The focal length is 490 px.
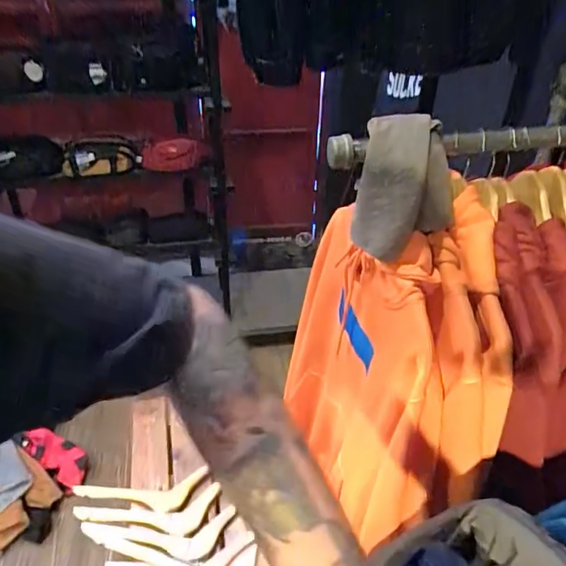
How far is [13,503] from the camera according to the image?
149.9 centimetres

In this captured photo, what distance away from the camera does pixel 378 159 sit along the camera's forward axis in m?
0.653

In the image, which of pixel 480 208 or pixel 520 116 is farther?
pixel 520 116

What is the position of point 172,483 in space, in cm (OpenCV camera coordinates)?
(-25.4, 46.1, 112.4)

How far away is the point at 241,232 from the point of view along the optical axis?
250.8 centimetres

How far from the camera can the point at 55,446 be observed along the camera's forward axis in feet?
5.593

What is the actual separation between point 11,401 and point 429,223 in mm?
599

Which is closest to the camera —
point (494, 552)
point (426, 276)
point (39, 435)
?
point (494, 552)

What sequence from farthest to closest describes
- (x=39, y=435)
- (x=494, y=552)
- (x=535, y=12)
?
1. (x=39, y=435)
2. (x=535, y=12)
3. (x=494, y=552)

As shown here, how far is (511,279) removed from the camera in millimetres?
659

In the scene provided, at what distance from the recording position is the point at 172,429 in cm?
119.3

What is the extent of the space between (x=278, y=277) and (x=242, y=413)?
7.428ft

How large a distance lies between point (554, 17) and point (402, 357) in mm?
612

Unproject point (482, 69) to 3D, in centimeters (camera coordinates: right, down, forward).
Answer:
(35.4, -37.9, 86.9)

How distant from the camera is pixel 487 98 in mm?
981

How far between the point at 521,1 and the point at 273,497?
0.779 m

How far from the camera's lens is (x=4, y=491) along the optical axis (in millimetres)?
1501

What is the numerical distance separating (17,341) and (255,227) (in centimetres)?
221.9

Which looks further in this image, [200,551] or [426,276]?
[200,551]

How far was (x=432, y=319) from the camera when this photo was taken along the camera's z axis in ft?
2.266

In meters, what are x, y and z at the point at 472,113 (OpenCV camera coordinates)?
(0.393, -0.352, 1.017)

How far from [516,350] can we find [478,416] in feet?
0.329
